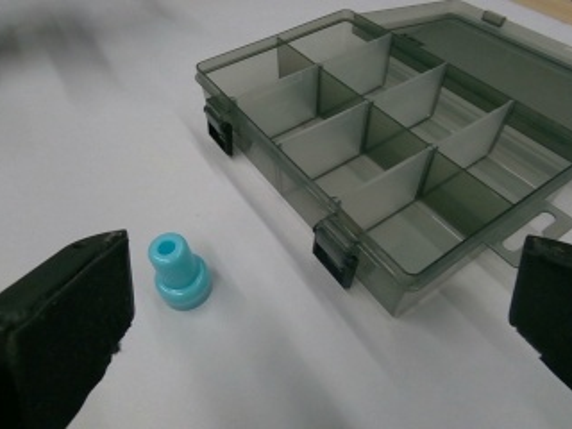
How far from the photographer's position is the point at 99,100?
0.31 m

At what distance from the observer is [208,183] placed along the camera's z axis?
0.806 ft

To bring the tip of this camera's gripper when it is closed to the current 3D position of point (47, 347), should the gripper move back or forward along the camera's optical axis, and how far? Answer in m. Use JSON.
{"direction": "back", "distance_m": 0.055}

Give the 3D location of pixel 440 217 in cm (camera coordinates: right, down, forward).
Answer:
(8.6, 0.2, 21.7)

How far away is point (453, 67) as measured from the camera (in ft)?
0.79

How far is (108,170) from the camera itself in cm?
25.8

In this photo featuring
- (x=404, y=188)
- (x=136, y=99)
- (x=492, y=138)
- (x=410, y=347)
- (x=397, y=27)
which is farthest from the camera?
(x=397, y=27)

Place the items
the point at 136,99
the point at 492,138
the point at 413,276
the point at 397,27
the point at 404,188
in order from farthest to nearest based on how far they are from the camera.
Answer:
the point at 397,27
the point at 136,99
the point at 492,138
the point at 404,188
the point at 413,276

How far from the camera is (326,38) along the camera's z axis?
29.7 cm

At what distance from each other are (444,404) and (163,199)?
184mm

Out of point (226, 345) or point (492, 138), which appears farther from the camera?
point (492, 138)

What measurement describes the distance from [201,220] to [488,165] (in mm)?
180

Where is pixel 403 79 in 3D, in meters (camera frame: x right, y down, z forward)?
(0.087, -0.100, 0.288)

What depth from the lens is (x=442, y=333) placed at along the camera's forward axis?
0.18m

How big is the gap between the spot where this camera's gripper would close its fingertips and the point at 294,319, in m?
0.09

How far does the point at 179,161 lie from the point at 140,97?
8.9cm

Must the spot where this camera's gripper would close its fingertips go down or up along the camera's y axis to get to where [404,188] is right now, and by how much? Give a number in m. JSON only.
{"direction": "up", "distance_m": 0.020}

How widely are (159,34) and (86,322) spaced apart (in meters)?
0.37

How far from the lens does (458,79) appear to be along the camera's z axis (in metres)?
0.24

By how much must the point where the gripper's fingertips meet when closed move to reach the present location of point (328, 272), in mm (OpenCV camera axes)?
(14, 24, 89)

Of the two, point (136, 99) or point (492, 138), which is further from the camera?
point (136, 99)

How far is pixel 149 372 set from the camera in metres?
0.17

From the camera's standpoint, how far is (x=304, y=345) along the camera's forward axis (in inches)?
7.01

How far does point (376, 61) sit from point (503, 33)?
0.15 metres

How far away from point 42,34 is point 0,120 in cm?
14.2

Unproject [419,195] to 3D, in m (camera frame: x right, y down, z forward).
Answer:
(0.076, -0.011, 0.223)
